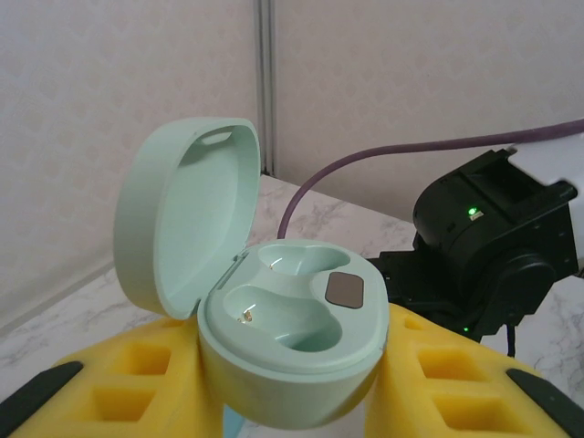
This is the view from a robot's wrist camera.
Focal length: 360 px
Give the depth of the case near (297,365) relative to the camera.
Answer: ~63 mm
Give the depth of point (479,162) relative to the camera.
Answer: ~221 mm
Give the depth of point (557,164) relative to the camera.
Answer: ~189 mm
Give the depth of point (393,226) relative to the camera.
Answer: ~735 mm
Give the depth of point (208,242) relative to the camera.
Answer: ~105 mm
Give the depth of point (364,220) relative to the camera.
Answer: ~753 mm
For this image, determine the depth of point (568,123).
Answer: ~199 mm
